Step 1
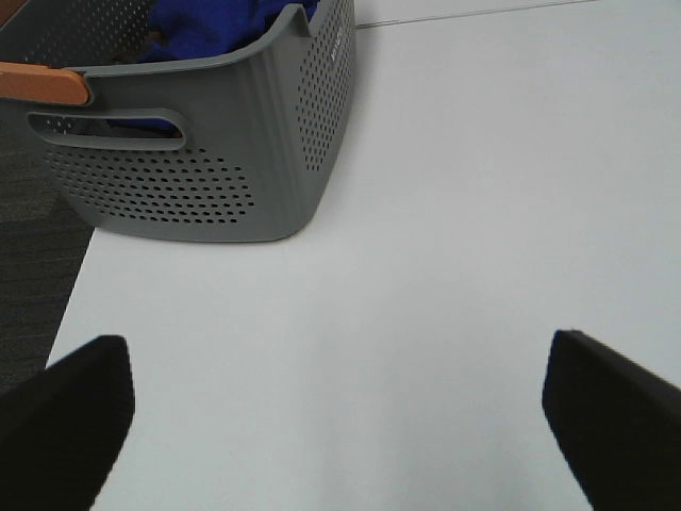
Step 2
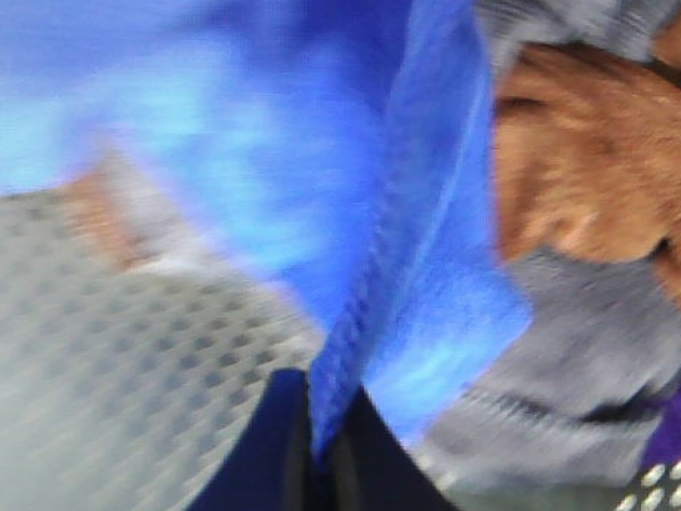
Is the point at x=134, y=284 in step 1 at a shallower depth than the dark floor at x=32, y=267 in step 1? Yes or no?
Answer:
yes
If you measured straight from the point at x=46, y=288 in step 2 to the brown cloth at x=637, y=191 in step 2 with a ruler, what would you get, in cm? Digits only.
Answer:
17.8
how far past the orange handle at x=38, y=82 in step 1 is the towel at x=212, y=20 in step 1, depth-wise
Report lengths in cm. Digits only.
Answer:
18.1
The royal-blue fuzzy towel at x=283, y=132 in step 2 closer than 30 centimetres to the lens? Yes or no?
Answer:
yes
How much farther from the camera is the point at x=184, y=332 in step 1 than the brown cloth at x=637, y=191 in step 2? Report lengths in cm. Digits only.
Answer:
23.2
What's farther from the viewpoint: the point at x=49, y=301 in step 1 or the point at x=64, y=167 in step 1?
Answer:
point at x=49, y=301 in step 1
